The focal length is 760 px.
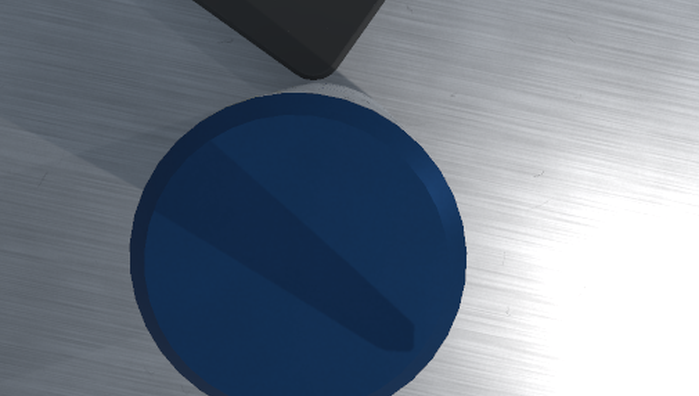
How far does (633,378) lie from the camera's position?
27.7cm

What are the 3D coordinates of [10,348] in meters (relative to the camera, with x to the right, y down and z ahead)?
(-0.124, 0.055, 0.275)

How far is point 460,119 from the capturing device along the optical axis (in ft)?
0.857

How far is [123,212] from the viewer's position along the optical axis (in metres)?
0.267

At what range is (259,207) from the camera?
0.142 meters

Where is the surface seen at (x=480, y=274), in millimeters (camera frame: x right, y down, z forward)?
(46, 27, 270)

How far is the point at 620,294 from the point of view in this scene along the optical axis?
0.890ft

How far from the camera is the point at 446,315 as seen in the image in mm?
147

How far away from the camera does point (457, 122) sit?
26.1 cm

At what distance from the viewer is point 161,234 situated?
5.63 inches
